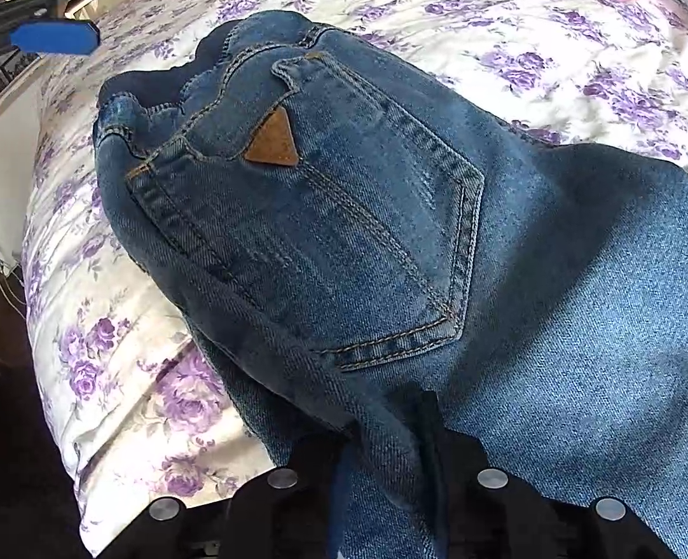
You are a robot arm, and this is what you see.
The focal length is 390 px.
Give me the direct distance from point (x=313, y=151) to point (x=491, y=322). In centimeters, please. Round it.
Roughly 9 centimetres.

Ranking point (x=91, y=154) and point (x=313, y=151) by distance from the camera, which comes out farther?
Point (x=91, y=154).

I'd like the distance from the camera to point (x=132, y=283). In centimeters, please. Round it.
Roughly 17 centimetres.

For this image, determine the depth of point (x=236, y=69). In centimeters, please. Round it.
Roughly 16 centimetres.

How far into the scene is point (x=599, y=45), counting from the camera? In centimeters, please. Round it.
Roughly 21 centimetres.

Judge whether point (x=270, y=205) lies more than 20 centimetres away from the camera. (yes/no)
No.

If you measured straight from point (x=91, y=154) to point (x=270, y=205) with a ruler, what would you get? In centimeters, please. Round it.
Roughly 23 centimetres.

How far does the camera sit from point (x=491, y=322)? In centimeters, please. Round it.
Roughly 12 centimetres.

